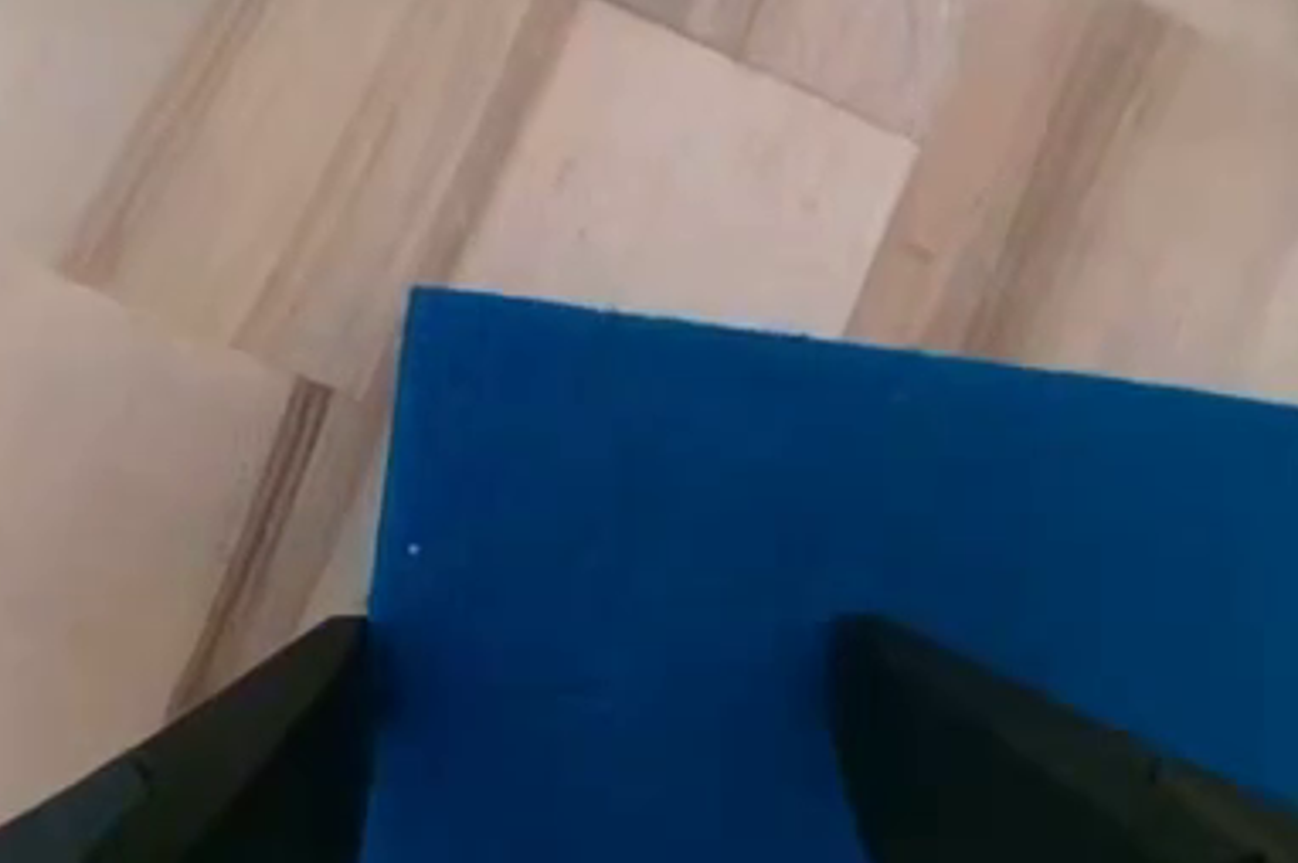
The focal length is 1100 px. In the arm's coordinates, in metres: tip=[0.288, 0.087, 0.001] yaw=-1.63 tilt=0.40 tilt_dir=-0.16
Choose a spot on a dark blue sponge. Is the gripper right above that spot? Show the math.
Dark blue sponge: at (681, 487)
Spot straight below the gripper: (613, 674)
Gap right in the image ≈ 0.006 m
Gap up in the image ≈ 0.018 m
Image right, in the arm's axes = (cos(yaw), sin(yaw)) = (cos(-1.63), sin(-1.63)) = (-0.059, -0.998)
Image up, in the arm's axes = (-sin(yaw), cos(yaw)) = (0.998, -0.059)
Move = gap right × image right + gap up × image up = 0.006 × (-0.059, -0.998) + 0.018 × (0.998, -0.059) = (0.018, -0.007) m
Goal = tip + move = (0.288, 0.087) + (0.018, -0.007) = (0.306, 0.080) m
Length of the move = √(0.018² + (-0.007)²) = 0.019 m
Lined up (within 0.02 m)? 0.019 < 0.02, so yes
